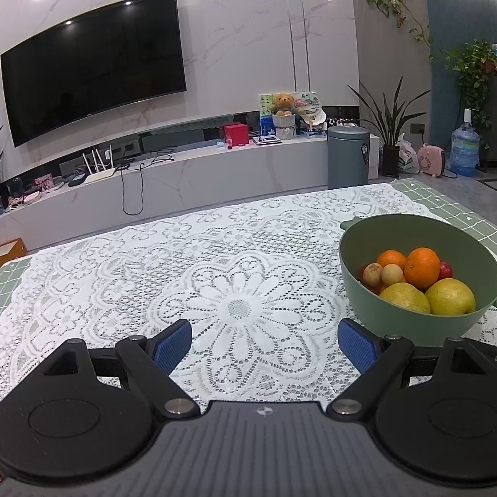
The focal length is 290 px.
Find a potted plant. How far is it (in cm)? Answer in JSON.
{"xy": [388, 123], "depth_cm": 172.0}
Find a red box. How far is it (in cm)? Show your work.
Pixel: (236, 132)
Opposite edges: (224, 136), (248, 133)
Apparent size = √((248 − 224)² + (136 − 133)²) = 24 px
Real size ≈ 14.3 cm
Depth = focal length × real size ÷ apparent size = 290 × 14.3 ÷ 24 = 172.8 cm
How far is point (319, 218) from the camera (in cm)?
53.8
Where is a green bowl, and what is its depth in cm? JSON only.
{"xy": [365, 239], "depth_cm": 35.4}
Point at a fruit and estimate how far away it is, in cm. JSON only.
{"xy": [450, 297], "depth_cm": 25.3}
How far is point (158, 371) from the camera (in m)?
0.08
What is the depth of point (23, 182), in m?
1.48
